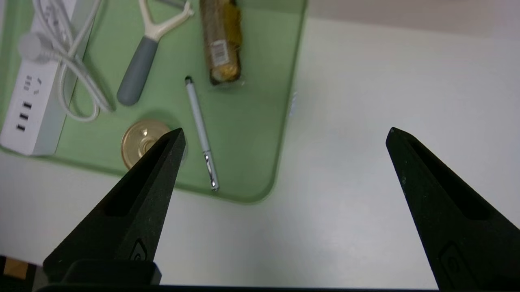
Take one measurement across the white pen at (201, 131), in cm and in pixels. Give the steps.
Actual size ≈ 14.0 cm
Edge pixels: (187, 76), (216, 190)
Size in pixels = √((216 - 187)² + (190 - 76)²) = 118 px
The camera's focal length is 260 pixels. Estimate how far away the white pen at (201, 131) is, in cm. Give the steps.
Depth = focal length × actual size / size in pixels = 260 × 14.0 / 118 = 30.8 cm
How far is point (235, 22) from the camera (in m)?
0.28
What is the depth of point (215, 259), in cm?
31.9
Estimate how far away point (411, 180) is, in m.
0.10
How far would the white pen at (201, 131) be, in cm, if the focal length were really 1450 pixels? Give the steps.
Depth = focal length × actual size / size in pixels = 1450 × 14.0 / 118 = 172.0 cm
